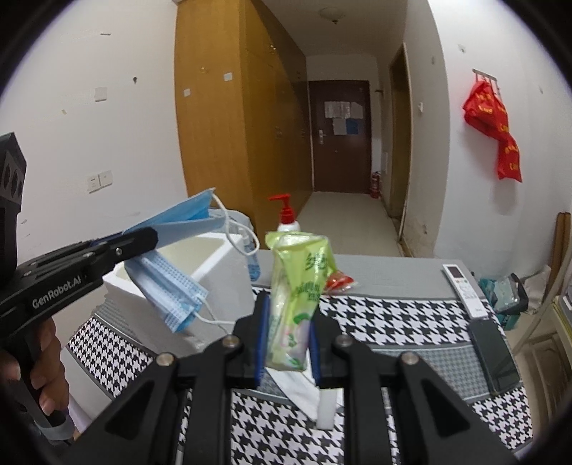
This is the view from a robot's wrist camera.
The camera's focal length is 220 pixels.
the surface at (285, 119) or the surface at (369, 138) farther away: the surface at (369, 138)
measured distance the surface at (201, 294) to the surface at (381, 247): 2.13 metres
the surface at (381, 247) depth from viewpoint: 2.03 metres
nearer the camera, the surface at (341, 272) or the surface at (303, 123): the surface at (341, 272)
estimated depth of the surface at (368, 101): 2.90 metres
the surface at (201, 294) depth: 0.16 metres
